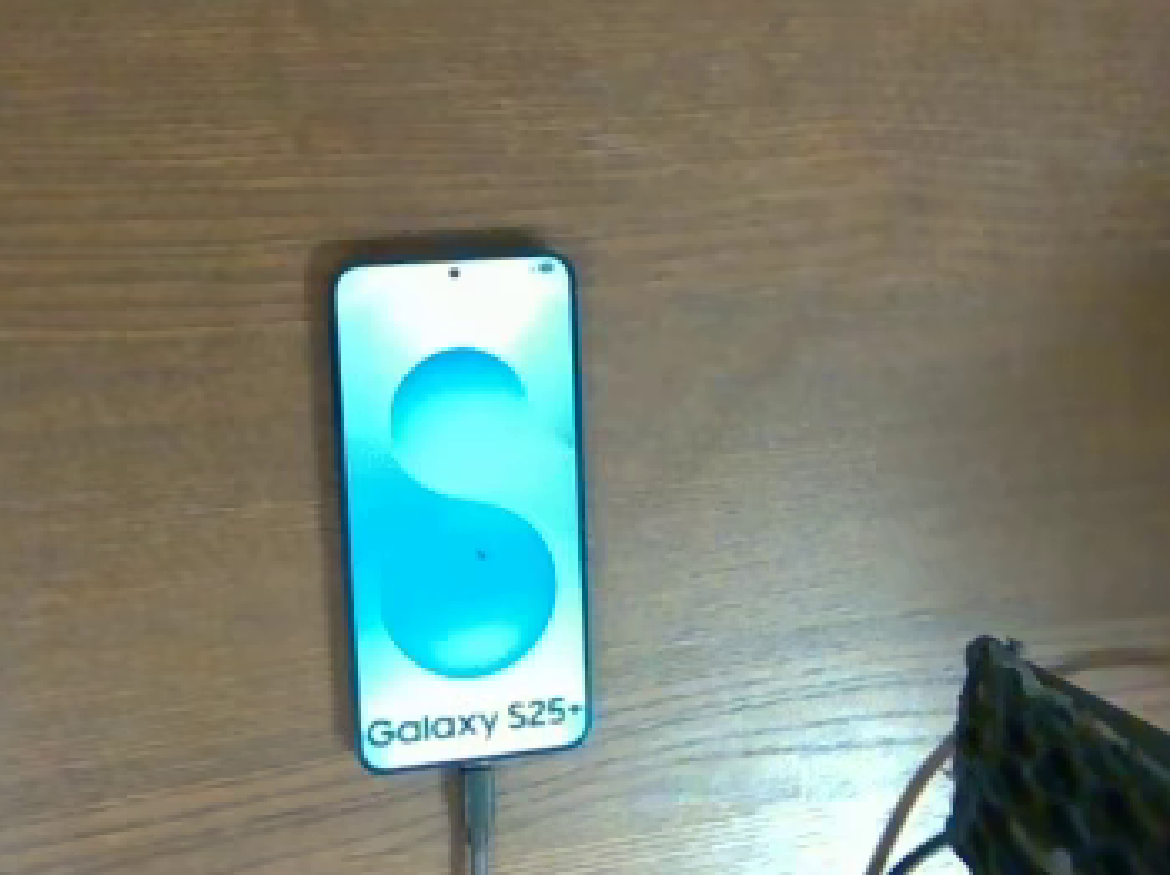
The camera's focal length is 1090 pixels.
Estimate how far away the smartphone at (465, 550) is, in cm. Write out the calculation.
True span ~ 15.6 cm
Edges: (451, 258), (476, 758)
Span in pixels = sqrt((476 - 451)**2 + (758 - 258)**2) = 501 px
Depth = focal length * true span / span in pixels = 1090 * 15.6 / 501 = 33.9 cm
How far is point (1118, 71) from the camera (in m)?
0.378
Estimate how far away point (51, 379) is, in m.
0.314
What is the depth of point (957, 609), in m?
0.379
